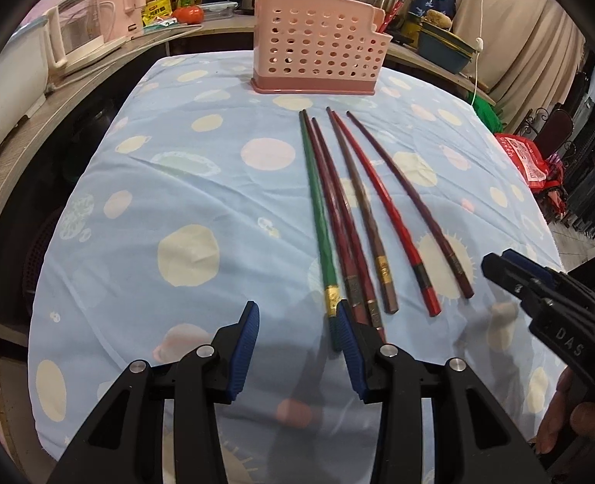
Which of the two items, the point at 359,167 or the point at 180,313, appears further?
the point at 359,167

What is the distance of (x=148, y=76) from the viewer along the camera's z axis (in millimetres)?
293

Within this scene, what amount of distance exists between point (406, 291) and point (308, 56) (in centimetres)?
28.1

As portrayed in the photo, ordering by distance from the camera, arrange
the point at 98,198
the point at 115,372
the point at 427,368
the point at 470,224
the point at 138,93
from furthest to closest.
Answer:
1. the point at 138,93
2. the point at 470,224
3. the point at 98,198
4. the point at 115,372
5. the point at 427,368

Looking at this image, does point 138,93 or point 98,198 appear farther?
point 138,93

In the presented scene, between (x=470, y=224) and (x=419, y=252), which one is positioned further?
(x=470, y=224)

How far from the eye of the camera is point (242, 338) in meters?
0.087

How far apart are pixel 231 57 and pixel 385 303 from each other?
0.475 m

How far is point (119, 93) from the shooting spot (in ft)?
1.245

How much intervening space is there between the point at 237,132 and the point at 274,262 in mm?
143

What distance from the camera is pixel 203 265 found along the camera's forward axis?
0.465ft

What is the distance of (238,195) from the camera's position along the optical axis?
0.565 ft

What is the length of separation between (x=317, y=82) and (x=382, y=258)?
0.251m

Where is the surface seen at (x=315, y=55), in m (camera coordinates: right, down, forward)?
(0.023, -0.232, 0.227)

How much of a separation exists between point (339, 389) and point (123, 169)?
0.253 metres

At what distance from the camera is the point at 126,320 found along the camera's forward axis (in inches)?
4.53

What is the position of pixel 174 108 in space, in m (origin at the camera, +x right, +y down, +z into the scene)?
(-0.154, -0.168, 0.232)

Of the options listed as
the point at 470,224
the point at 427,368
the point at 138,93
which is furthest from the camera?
the point at 138,93

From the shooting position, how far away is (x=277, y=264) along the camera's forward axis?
0.487ft

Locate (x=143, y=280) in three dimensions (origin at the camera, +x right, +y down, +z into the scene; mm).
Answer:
(-101, 25, 130)

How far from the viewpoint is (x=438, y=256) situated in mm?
167

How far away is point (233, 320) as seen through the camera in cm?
12.8

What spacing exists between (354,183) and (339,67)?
191mm
